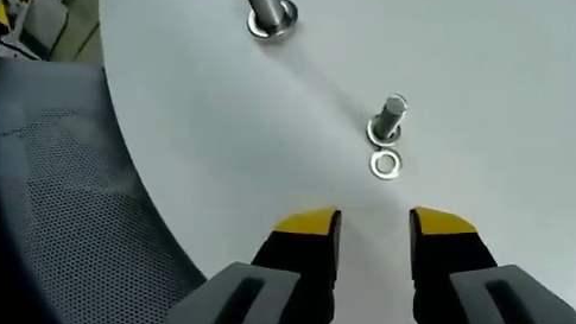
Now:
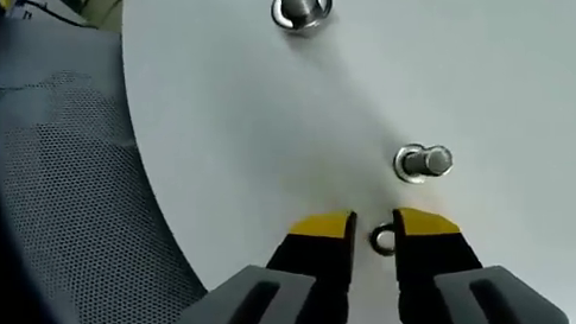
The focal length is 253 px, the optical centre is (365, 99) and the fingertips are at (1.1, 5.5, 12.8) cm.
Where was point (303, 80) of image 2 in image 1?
[280, 80]
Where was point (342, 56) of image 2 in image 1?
[312, 58]
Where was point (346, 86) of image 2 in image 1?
[318, 85]
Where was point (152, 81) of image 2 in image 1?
[141, 101]
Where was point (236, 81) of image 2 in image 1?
[221, 89]
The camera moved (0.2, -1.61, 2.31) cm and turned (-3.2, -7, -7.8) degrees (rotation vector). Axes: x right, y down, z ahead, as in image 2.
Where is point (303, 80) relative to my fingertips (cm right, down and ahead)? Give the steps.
Match in image 1: (280, 80)
Lens distortion: small
With the camera's turn undone = (280, 80) rotated by (3.2, 7, 7.8) degrees = (317, 58)
Disparity in y = 58 - 80 = -22 px
Pixels from centre = 58 - 99 = -41 px
Depth = (focal length * move down - pixels from centre * move ahead) / disparity = (253 * (-1.61) - (-41) * 2.31) / (-22) = (-407.33 - (-94.71)) / (-22) = -312.62 / (-22) = 14.2 cm
Right of the camera = (x - centre x) * depth / focal length = (303 - 365) * 14.2 / 253 = -3.5 cm
Down from the camera = (y - centre y) * depth / focal length = (80 - 99) * 14.2 / 253 = -1.1 cm
From the fingertips = (right, down, depth) - fingertips = (-3.5, -1.1, 14.2) - (1.1, 5.5, 12.8) = (-4.6, -6.6, 1.4) cm
Between the fingers? no
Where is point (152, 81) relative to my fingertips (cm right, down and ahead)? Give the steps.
Match in image 1: (141, 101)
Lens distortion: too large to triangulate
Estimated depth ~ 14.7 cm
Right of the camera ~ -17.0 cm
Down from the camera ~ -1.5 cm
From the fingertips = (right, down, depth) - fingertips = (-17.0, -1.5, 14.7) - (1.1, 5.5, 12.8) = (-18.1, -7.0, 1.9) cm
Between the fingers? no
